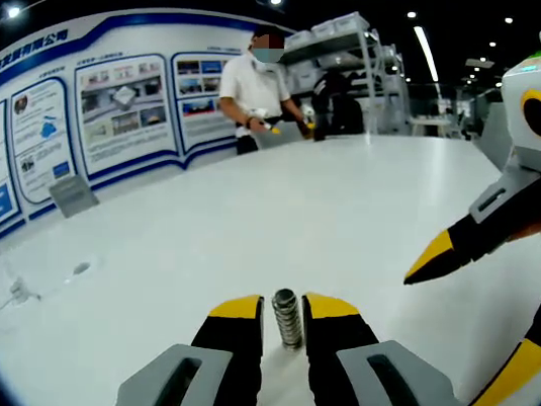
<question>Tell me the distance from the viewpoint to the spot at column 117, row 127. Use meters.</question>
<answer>The camera is 1.501 m from the spot at column 117, row 127.</answer>
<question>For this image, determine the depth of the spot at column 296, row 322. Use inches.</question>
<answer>Roughly 4.9 in.</answer>
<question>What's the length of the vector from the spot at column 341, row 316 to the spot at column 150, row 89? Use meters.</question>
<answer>About 2.263 m, straight-line.</answer>
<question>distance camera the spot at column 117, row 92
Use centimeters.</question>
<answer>140.5 cm from the camera.</answer>
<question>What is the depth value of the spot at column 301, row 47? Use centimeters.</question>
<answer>The spot at column 301, row 47 sits about 193.4 cm away.</answer>
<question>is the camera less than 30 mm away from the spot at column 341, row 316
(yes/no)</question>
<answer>No.</answer>
